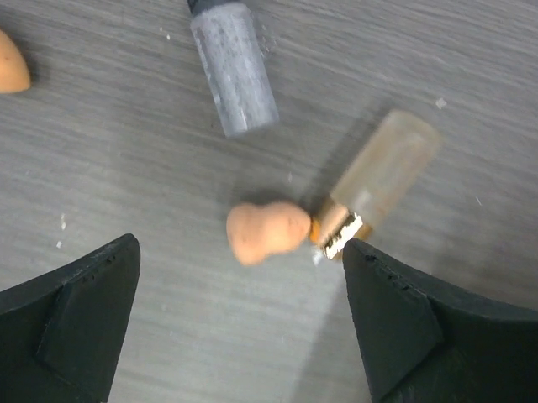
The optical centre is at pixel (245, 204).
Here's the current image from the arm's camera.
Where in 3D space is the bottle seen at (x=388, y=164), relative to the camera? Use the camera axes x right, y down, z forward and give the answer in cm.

8.6, -2.4, 21.8

